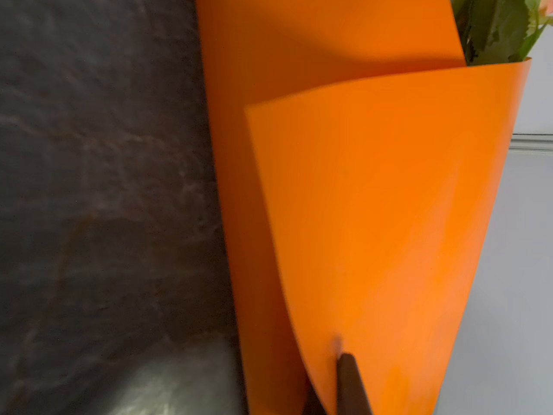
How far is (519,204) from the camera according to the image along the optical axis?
62.3cm

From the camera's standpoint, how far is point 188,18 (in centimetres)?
7.2

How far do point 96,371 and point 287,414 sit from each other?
5.2 centimetres

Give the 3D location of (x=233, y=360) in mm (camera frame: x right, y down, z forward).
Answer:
(-13, 48, 103)

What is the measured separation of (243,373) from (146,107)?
0.086 m

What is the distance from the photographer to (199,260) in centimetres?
8.8

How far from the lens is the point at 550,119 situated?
1.767ft

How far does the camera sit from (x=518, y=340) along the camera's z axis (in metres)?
0.598

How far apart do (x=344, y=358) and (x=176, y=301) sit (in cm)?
5.0

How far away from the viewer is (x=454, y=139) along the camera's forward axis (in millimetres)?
104

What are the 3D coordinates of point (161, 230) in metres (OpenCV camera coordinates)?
(-0.027, 0.005, 0.079)

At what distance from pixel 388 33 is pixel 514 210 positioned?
0.788m

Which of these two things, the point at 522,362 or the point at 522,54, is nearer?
the point at 522,54

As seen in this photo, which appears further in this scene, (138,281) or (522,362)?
(522,362)

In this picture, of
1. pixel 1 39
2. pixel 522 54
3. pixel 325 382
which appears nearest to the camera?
pixel 1 39

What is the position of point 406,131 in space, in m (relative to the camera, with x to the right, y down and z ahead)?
(0.040, -0.022, 0.084)

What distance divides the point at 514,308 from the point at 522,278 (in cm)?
7.1

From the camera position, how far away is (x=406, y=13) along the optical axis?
0.257 ft

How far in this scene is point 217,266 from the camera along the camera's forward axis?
92mm

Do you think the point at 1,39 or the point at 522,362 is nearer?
the point at 1,39

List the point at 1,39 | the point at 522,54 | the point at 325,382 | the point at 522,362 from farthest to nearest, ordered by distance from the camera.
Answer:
1. the point at 522,362
2. the point at 522,54
3. the point at 325,382
4. the point at 1,39

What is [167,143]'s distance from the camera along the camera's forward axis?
0.076m
